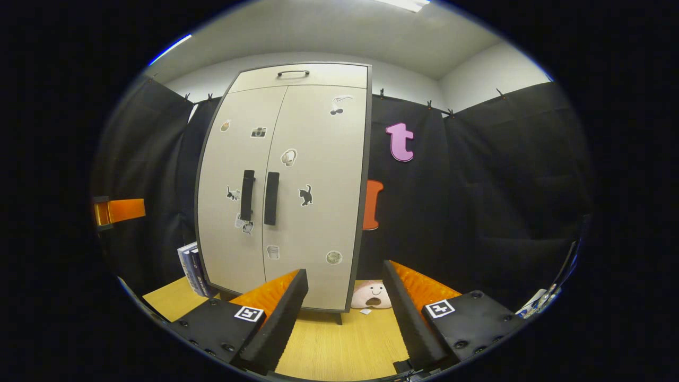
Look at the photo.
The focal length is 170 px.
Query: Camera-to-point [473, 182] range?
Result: 33.0 in
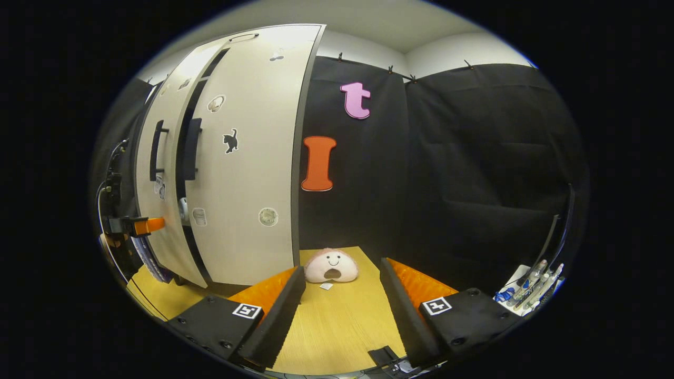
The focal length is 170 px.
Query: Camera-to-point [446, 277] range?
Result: 29.2 in
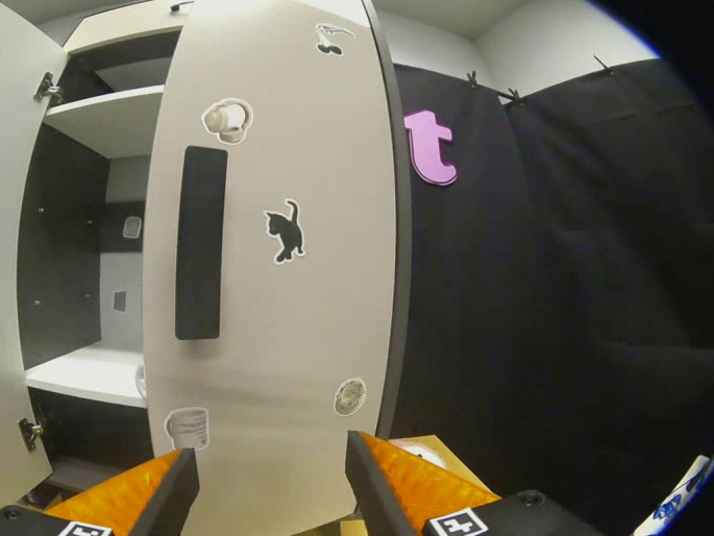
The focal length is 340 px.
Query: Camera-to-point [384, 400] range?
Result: 15.2 in
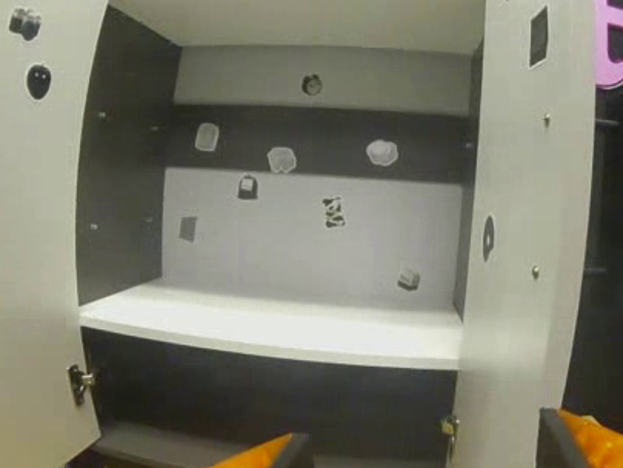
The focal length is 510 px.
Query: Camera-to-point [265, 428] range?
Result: 28.0 in
